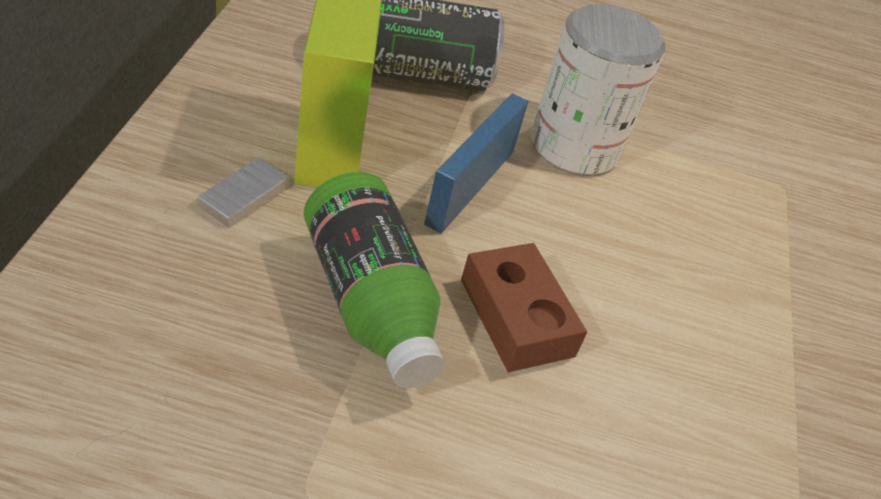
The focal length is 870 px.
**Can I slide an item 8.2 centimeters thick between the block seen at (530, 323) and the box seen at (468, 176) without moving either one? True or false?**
false

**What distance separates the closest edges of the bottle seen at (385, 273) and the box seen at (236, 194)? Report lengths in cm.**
4.4

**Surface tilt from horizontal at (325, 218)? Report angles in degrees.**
54

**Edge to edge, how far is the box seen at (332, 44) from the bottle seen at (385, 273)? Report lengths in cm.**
3.9

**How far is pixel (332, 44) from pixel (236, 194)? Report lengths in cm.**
12.1

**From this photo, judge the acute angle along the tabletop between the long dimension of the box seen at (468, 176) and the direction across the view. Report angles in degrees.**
60

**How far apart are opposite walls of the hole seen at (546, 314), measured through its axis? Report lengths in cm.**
2.4

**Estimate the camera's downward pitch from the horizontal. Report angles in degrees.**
45

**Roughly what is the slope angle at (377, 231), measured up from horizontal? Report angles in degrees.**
0

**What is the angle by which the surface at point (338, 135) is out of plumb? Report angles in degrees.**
0

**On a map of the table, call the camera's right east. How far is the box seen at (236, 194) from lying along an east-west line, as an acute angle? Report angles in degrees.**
55

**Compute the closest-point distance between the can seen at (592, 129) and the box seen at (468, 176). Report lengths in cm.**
1.8

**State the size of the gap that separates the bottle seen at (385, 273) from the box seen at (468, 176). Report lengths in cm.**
3.0

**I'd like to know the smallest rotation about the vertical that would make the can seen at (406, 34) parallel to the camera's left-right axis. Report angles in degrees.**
0

